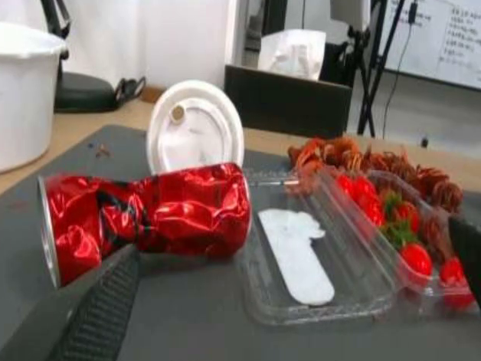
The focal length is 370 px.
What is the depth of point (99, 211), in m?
0.216
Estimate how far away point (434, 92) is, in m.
2.673
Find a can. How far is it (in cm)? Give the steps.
Position in the image: (146, 215)
Edge pixels: (42, 233), (250, 212)
Span in pixels = √((250 - 42)² + (233 - 212)²) = 209 px
Actual span ≈ 12.9 cm
Distance from the camera = focal length × actual span / span in pixels = 370 × 12.9 / 209 = 22.8 cm
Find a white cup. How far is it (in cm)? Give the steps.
Position in the image: (194, 126)
Edge pixels: (147, 129), (240, 121)
Span in pixels = √((240 - 147)² + (129 - 121)²) = 93 px
Actual span ≈ 8.1 cm
Distance from the camera = focal length × actual span / span in pixels = 370 × 8.1 / 93 = 32.2 cm
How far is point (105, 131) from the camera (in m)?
0.508
